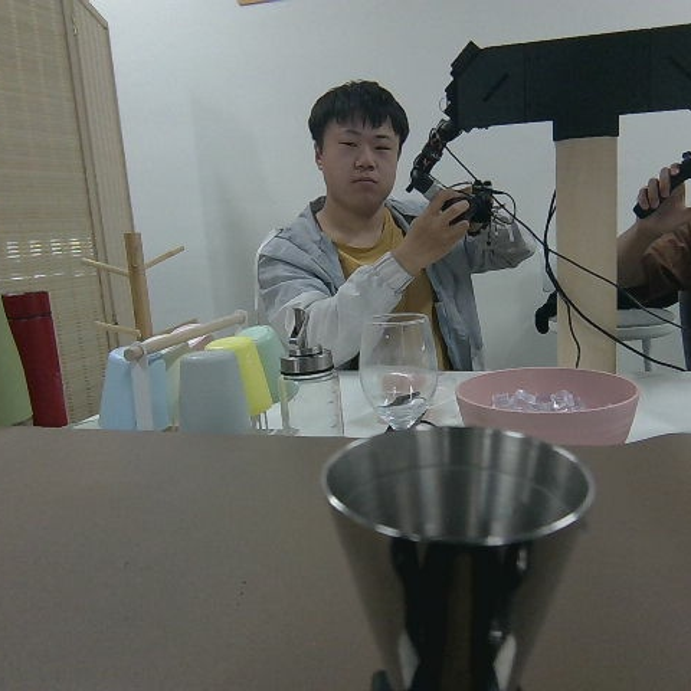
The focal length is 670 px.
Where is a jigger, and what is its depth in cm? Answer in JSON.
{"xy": [461, 622], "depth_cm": 16.3}
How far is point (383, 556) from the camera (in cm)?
16.6
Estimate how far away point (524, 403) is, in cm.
74.6
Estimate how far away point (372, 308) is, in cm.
118.8
